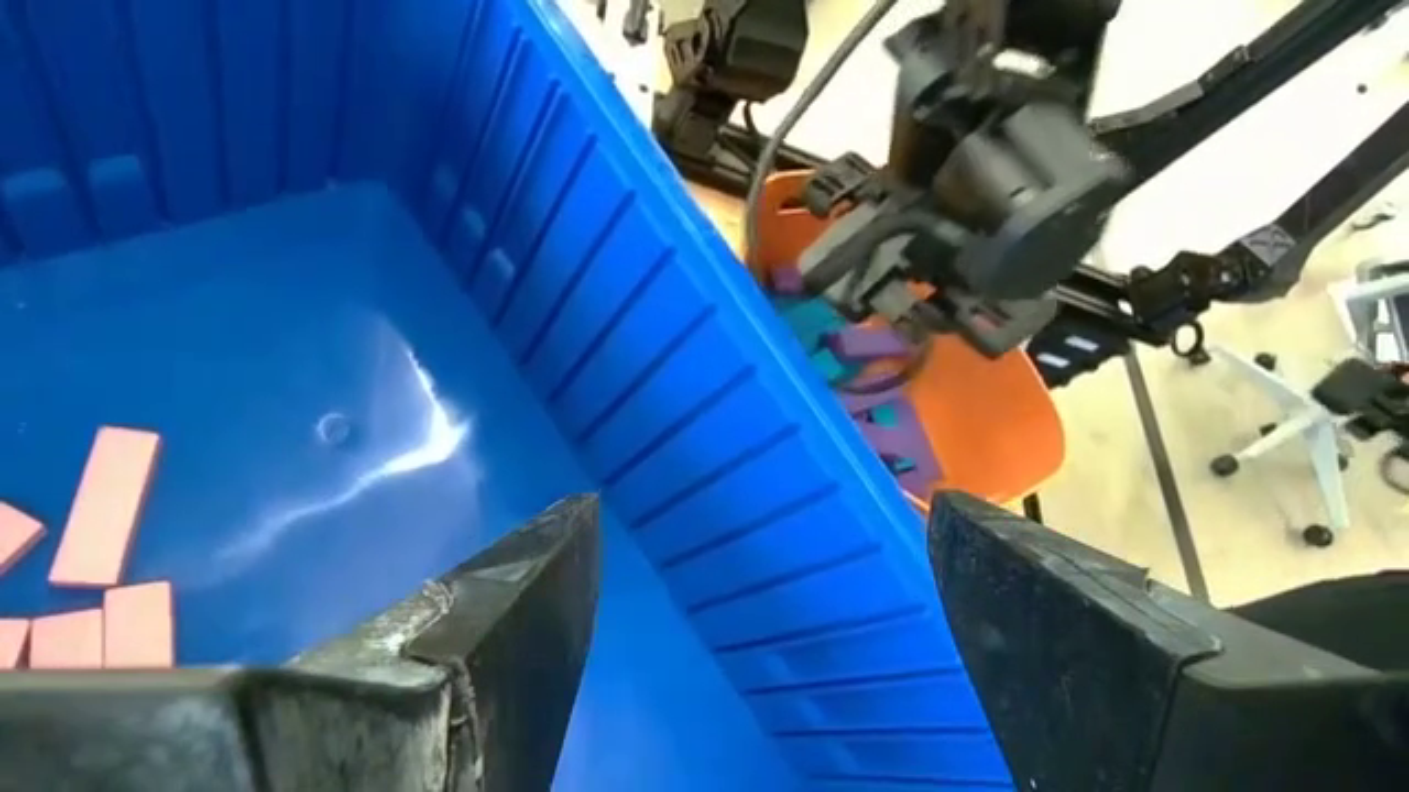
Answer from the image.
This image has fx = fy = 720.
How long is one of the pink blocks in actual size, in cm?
A ruler laid along the pink blocks would read about 7.6 centimetres.
